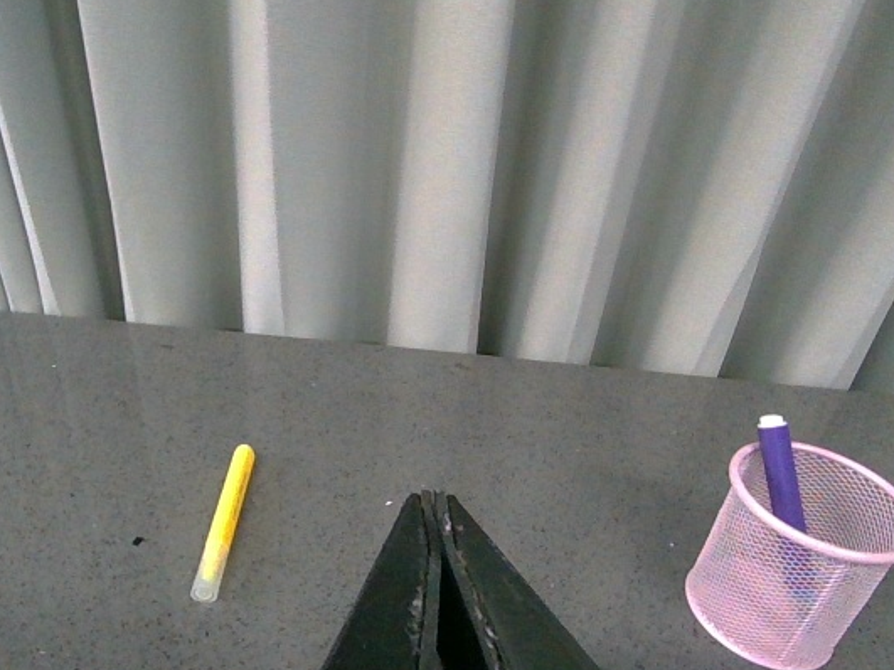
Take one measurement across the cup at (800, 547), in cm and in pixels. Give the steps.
Actual size ≈ 12.6 cm
Opposite edges: (756, 664), (835, 455)
Size in the image = √((835 − 756)² + (664 − 455)²) = 223 px
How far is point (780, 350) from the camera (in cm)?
64.8
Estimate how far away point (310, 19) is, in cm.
50.3
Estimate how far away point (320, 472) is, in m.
0.493
